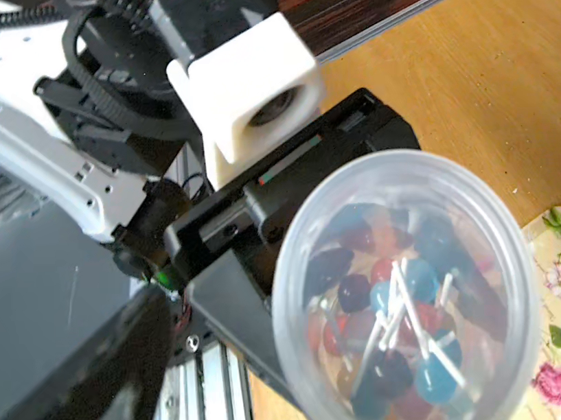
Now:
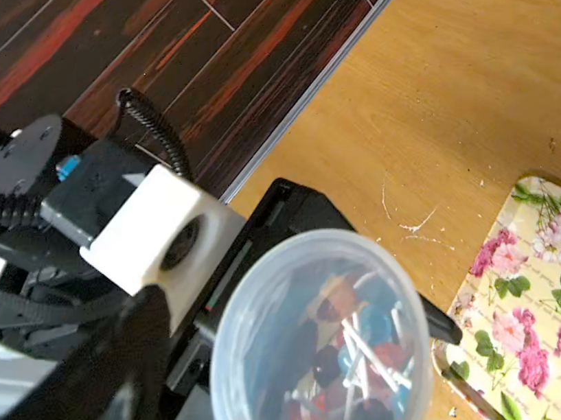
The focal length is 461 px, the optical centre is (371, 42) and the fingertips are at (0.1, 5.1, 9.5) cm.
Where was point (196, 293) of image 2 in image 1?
[252, 162]
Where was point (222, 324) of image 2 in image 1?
[302, 209]
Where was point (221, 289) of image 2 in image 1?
[279, 169]
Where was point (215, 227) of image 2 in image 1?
[308, 105]
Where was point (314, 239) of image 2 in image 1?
[425, 162]
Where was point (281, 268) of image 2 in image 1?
[372, 176]
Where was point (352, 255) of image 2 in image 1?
[456, 195]
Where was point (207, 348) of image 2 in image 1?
[248, 219]
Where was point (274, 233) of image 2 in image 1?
[349, 140]
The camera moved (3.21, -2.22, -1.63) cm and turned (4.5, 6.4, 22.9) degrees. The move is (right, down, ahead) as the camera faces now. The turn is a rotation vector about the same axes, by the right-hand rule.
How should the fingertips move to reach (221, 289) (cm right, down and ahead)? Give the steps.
In image 1: (279, 169)
Lens distortion: small
Corrected for the turn = (279, 169) rotated by (-4.5, -6.4, -22.9) degrees = (290, 249)
Parallax in x = 290 - 221 = 69 px
Pixels from centre = 290 - 371 = -81 px
Depth = (focal length × move right - pixels from centre × move ahead) / parallax = (461 × 3.21 - (-81) × (-1.63)) / 69 = (1479.81 - 132.03) / 69 = 1347.78 / 69 = 19.5 cm
Right of the camera ≈ -6.4 cm
Down from the camera ≈ 9.8 cm
Offset = (right, down, depth) - fingertips = (-6.4, 9.8, 19.5) - (0.1, 5.1, 9.5) = (-6.5, 4.7, 10.0) cm
Between the fingers? no
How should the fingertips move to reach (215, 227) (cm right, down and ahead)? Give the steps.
In image 1: (308, 105)
Lens distortion: small
Corrected for the turn = (308, 105) rotated by (-4.5, -6.4, -22.9) degrees = (293, 174)
Parallax in x = 293 - 215 = 78 px
Pixels from centre = 293 - 371 = -78 px
Depth = (focal length × move right - pixels from centre × move ahead) / parallax = (461 × 3.21 - (-78) × (-1.63)) / 78 = (1479.81 - 127.14) / 78 = 1352.67 / 78 = 17.3 cm
Right of the camera ≈ -5.9 cm
Down from the camera ≈ 6.5 cm
Offset = (right, down, depth) - fingertips = (-5.9, 6.5, 17.3) - (0.1, 5.1, 9.5) = (-6.0, 1.4, 7.8) cm
Between the fingers? no
